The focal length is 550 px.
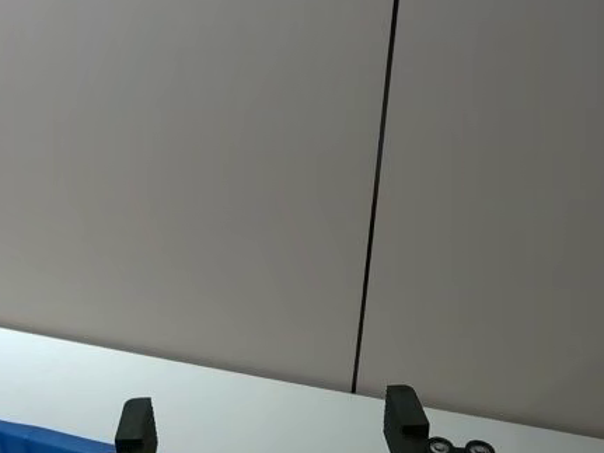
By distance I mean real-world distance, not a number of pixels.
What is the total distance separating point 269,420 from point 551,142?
341 mm

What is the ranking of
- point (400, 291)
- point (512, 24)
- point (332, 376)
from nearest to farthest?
1. point (512, 24)
2. point (400, 291)
3. point (332, 376)

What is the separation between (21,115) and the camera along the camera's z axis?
55.9cm

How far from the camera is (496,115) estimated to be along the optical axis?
464 millimetres

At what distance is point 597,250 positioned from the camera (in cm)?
47.6

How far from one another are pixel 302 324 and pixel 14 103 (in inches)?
14.77

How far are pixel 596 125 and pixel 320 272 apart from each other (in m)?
0.258

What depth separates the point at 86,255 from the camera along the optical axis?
0.592 m

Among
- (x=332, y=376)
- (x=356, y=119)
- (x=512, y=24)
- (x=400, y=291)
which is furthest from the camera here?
(x=332, y=376)

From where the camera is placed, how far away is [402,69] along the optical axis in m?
0.469

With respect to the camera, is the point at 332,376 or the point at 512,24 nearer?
the point at 512,24

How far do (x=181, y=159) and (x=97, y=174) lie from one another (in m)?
0.098

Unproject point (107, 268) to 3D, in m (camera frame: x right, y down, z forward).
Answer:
(-0.215, 0.046, 0.591)

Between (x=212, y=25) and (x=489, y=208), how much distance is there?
0.288 meters

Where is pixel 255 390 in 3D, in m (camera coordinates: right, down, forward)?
(-0.047, 0.168, 0.552)

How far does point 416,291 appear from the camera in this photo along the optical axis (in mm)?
525

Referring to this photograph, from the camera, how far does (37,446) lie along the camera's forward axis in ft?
1.192

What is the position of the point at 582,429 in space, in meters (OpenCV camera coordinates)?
(0.264, 0.192, 0.528)

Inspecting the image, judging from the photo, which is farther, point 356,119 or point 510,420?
point 510,420

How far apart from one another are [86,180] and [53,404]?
0.754 ft

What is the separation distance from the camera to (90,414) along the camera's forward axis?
0.500 meters

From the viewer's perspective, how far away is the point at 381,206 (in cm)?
50.9
